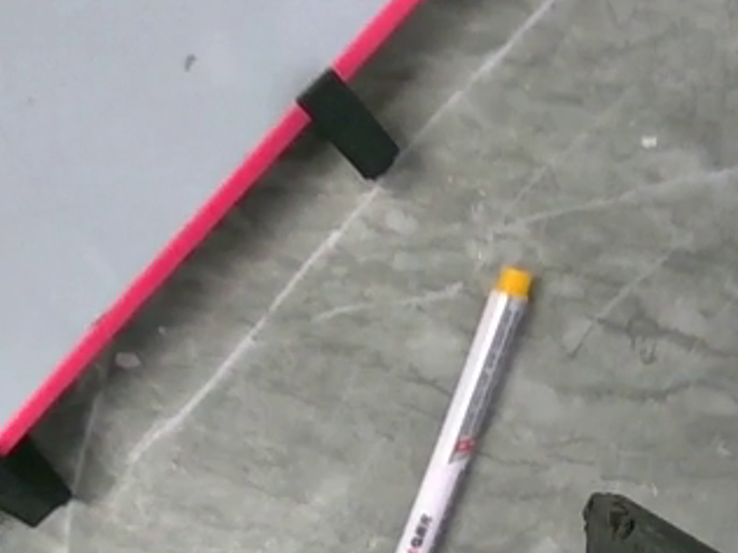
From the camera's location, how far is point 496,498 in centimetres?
29.8

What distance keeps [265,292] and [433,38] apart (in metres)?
0.091

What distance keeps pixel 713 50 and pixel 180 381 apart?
0.184 meters

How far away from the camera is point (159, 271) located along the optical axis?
0.295 m

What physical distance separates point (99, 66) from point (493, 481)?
0.162 m

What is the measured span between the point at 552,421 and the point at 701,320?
0.164 ft

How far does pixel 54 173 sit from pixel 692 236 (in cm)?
17.9

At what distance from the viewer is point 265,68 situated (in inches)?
11.18

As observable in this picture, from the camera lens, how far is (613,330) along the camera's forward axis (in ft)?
0.966

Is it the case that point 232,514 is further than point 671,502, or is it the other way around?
point 232,514

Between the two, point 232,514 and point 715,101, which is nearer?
point 715,101

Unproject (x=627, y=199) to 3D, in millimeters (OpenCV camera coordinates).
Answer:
(73, -21, 296)

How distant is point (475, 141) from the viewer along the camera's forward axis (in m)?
0.305

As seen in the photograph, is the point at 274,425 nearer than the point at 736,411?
No

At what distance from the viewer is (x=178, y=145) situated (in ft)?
0.937

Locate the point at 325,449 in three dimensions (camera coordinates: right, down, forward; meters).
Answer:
(-0.014, 0.054, 0.309)

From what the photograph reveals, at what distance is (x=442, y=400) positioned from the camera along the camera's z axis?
0.995 feet

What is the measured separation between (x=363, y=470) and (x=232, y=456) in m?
0.042

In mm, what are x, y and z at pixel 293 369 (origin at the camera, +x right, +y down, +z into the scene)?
(-24, 29, 313)

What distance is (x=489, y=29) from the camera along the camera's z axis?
1.006ft

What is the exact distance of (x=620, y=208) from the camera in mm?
296
